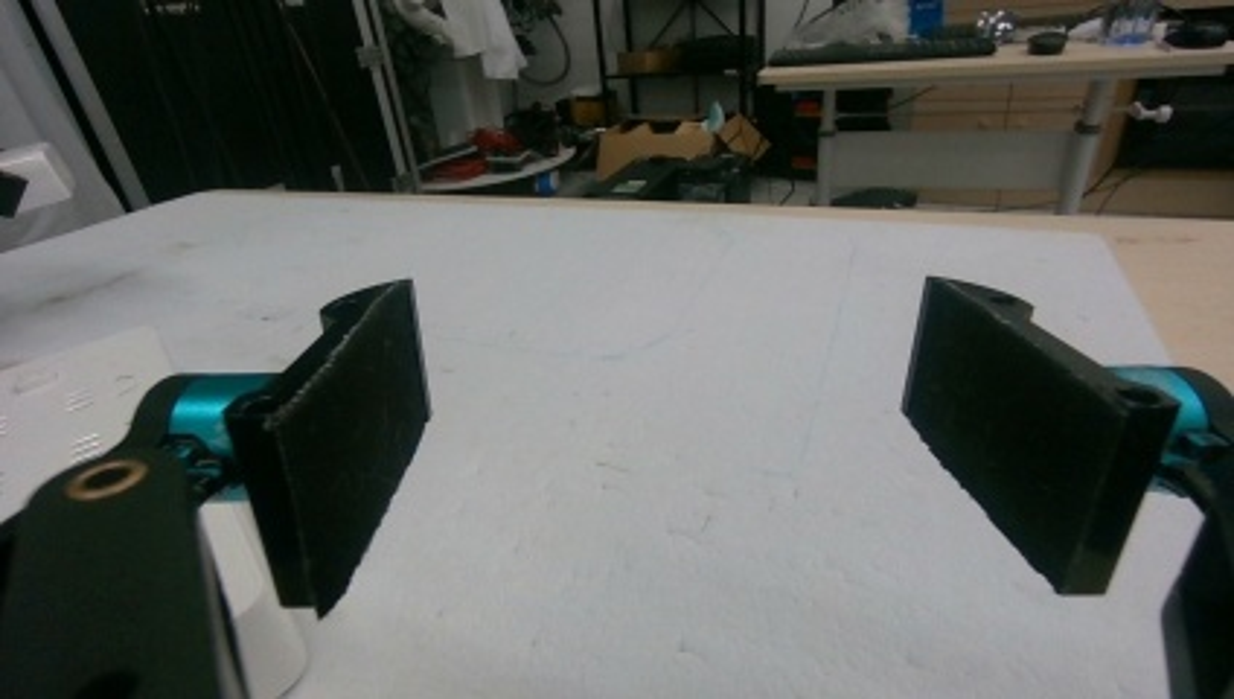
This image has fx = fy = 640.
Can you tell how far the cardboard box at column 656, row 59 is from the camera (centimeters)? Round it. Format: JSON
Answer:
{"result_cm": 300}
